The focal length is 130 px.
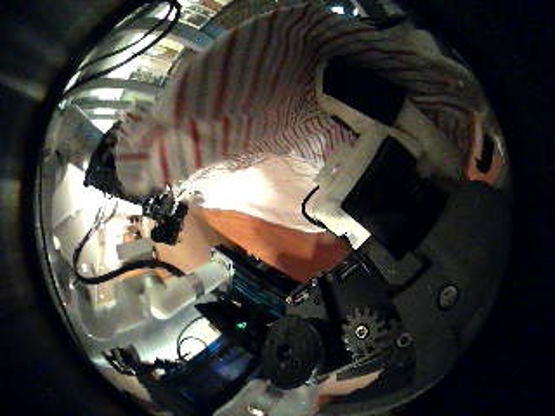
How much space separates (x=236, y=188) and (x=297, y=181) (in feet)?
0.508

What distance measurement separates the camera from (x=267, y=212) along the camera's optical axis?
286 millimetres

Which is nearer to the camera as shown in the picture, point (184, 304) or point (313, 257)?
point (313, 257)

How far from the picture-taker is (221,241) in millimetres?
1588

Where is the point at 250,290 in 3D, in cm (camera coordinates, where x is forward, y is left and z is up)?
(43.7, 8.5, -32.3)

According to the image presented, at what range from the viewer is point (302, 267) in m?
0.273

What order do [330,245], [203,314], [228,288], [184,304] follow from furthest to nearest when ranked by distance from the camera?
[228,288]
[203,314]
[184,304]
[330,245]

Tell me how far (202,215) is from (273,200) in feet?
1.056

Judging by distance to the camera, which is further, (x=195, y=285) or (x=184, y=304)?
(x=195, y=285)

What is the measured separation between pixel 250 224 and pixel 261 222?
0.113 feet

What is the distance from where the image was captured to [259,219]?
12.56 inches

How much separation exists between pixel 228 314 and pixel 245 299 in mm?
108

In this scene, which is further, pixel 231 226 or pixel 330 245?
pixel 231 226

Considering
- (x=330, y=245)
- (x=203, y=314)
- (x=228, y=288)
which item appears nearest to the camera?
(x=330, y=245)

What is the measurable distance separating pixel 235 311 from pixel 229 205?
0.490 meters

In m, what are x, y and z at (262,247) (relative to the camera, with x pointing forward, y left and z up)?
(0.322, 0.026, -0.107)

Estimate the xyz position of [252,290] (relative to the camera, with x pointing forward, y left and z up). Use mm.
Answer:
(433, 78, -320)

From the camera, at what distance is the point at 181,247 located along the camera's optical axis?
2.390m

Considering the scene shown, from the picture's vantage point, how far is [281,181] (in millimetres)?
251

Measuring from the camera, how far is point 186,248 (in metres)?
2.244

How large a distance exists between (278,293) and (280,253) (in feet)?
0.638

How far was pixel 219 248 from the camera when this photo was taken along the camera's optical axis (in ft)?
1.659

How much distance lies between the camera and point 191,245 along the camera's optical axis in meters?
2.083
